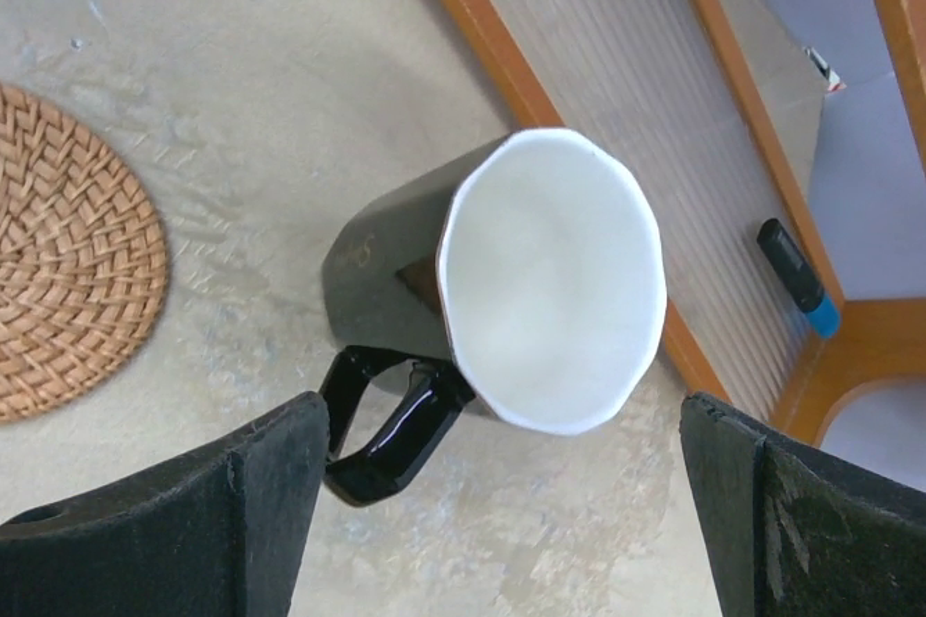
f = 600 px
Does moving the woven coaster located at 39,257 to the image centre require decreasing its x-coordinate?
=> no
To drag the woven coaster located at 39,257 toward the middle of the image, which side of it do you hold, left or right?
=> right
